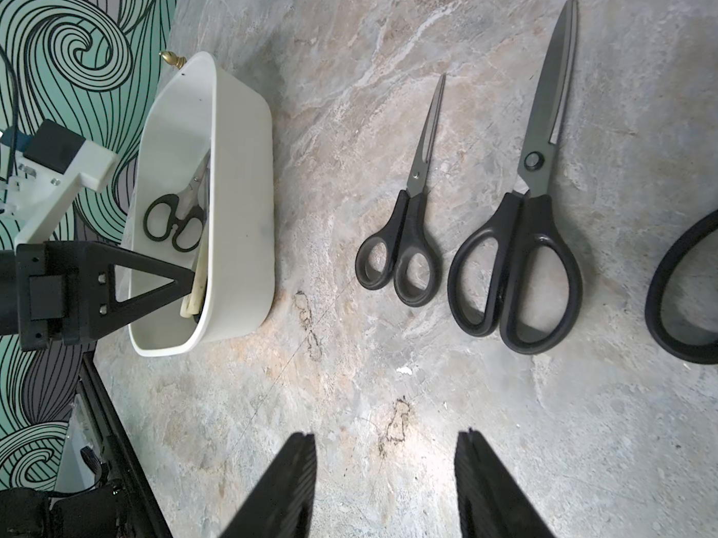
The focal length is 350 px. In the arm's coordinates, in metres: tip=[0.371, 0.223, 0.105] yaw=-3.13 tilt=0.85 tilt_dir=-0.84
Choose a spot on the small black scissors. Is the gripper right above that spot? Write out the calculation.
Small black scissors: at (402, 238)
Spot straight below the gripper: (503, 382)
Offset right in the picture ~ -0.057 m
Offset up in the picture ~ 0.076 m
Picture right, in the arm's axes = (cos(yaw), sin(yaw)) = (cos(-3.13), sin(-3.13)) = (-1.000, -0.012)
Picture up, in the arm's axes = (-sin(yaw), cos(yaw)) = (0.012, -1.000)
Move = offset right * picture right + offset up * picture up = -0.057 * (-1.000, -0.012) + 0.076 * (0.012, -1.000) = (0.058, -0.075) m
Goal = tip + move = (0.371, 0.223) + (0.058, -0.075) = (0.429, 0.148) m
Length of the move = sqrt(0.058**2 + (-0.075)**2) = 0.095 m
Lined up (within 0.02 m)? 0.095 >= 0.02, so no
